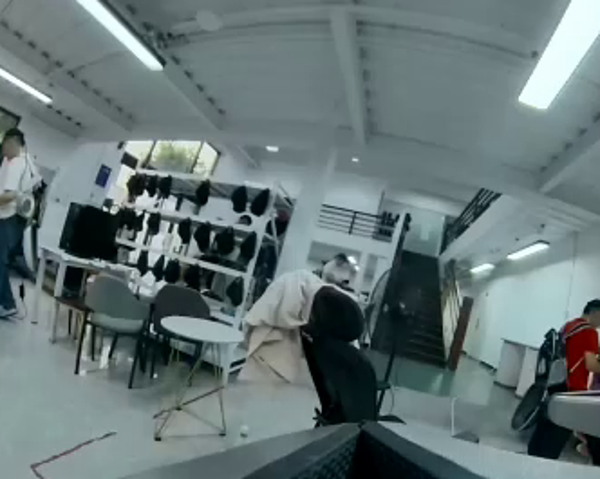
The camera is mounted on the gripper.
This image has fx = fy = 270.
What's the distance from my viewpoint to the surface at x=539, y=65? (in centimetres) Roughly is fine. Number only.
101

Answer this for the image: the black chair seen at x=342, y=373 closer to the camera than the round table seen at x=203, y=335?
yes

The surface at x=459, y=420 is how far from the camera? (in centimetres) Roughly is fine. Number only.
210

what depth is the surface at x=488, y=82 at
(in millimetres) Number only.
1664

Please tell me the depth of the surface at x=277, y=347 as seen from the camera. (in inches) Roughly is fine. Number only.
30

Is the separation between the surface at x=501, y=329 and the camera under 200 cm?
no

